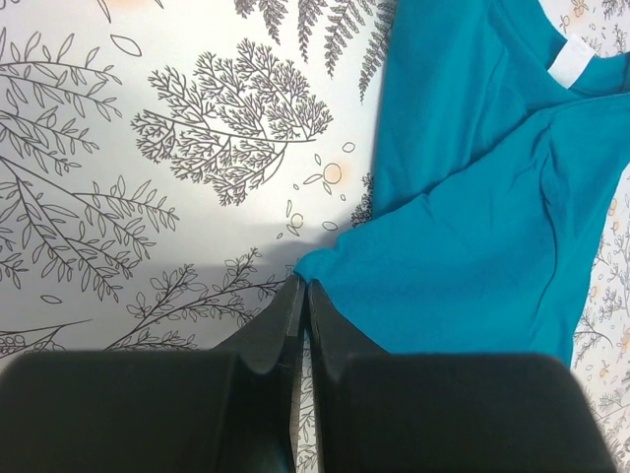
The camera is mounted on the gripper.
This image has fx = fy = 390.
> Report the point-to-point distance between the teal cloth seen at x=499, y=163 and the white neck label seen at x=576, y=54. Measure in centimetres.
8.8 cm.
> Hey, how wide's the white neck label? Measure in centimetres.
2.6 cm.
> I'd like the distance from the camera to the white neck label. Measure in centimetres.
22.3 cm.
> Estimate how far from the lens the teal cloth is. Measure in centimetres.
20.6 cm.
